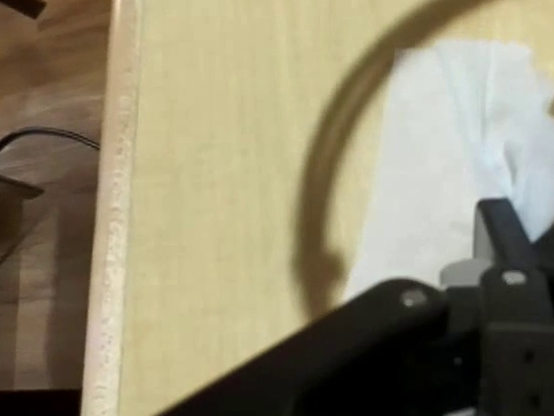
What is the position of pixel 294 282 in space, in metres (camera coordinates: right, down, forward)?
(0.005, 0.020, 0.202)

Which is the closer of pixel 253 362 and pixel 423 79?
pixel 253 362

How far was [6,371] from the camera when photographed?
4.596 ft

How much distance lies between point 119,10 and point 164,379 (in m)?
0.132

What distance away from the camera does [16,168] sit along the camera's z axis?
1512 millimetres

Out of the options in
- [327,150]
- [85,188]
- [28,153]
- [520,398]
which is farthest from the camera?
[28,153]

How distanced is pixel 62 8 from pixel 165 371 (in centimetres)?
146.0

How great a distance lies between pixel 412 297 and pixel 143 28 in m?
0.173

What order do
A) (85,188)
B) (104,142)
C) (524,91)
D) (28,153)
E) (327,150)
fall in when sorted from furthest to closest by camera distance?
(28,153), (85,188), (104,142), (327,150), (524,91)

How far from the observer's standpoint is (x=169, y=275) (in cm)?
22.7

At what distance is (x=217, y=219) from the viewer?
22.1 centimetres

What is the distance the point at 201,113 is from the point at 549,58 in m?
0.110

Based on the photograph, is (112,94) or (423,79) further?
(112,94)

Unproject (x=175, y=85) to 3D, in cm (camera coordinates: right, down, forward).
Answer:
(-3.3, -4.0, 24.3)

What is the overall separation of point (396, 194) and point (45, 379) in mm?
1273

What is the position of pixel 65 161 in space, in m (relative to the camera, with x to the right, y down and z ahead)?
(-0.391, -0.089, 1.438)

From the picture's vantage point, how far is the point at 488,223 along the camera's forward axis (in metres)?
0.151

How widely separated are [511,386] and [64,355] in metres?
1.321

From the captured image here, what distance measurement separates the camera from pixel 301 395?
98mm

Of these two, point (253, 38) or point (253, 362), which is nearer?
point (253, 362)

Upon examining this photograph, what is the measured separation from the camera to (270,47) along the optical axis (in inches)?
8.87

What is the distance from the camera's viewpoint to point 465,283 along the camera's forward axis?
0.465 feet

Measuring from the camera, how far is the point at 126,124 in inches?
9.92
